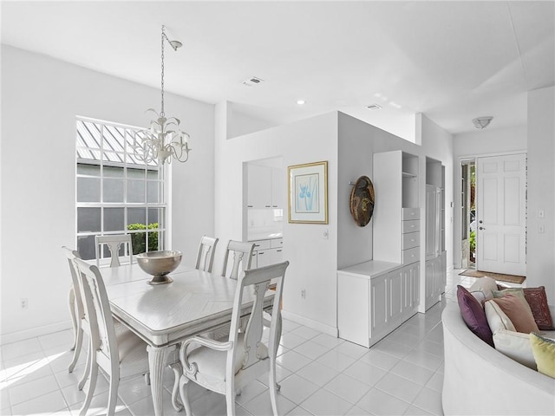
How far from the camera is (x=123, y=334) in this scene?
7.23ft

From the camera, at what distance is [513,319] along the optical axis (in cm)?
209

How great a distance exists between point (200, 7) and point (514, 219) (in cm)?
677

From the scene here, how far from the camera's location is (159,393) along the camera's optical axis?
181 centimetres

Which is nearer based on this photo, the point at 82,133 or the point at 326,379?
the point at 326,379

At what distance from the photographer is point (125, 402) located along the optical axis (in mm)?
2236

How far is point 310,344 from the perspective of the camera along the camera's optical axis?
3.19 m

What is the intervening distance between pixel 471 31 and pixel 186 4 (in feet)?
8.48

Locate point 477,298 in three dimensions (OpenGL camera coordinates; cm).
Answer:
(148, -67, -229)

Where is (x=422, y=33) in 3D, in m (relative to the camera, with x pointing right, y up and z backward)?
(1.37, 1.65, -2.91)

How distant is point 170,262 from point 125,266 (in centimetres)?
105

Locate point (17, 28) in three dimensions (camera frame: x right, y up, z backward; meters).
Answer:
(-2.49, 1.72, -2.96)

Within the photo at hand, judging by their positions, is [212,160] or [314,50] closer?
[314,50]

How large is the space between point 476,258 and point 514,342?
6.04 metres

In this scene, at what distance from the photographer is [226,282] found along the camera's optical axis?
106 inches

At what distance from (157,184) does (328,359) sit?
338 cm

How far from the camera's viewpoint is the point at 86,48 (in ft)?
10.8

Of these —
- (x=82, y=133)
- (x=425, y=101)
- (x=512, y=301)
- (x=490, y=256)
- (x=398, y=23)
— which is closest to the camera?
(x=512, y=301)

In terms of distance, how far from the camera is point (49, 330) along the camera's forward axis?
349cm

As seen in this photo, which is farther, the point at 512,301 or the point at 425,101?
the point at 425,101

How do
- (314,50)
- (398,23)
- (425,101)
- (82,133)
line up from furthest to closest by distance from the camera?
(425,101), (82,133), (314,50), (398,23)

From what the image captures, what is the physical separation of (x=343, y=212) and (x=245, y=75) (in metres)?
2.15

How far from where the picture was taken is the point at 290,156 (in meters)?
3.95
